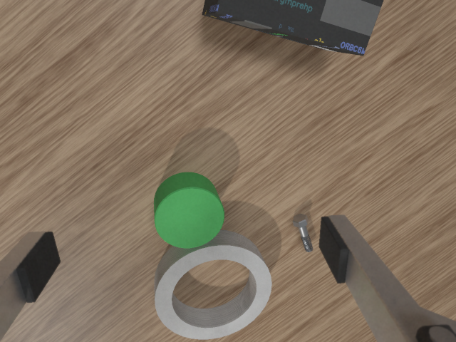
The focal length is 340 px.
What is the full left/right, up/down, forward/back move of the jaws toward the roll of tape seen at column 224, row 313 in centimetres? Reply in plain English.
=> 1.7 cm to the right, 18.7 cm down and 15.4 cm forward in the gripper frame.
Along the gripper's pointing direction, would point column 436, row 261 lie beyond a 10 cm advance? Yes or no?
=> yes
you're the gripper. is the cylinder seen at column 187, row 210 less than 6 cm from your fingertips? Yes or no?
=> no
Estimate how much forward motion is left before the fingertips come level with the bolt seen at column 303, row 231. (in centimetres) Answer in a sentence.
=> I'd say 16.6 cm.
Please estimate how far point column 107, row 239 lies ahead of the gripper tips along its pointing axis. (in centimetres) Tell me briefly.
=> 14.8 cm more.
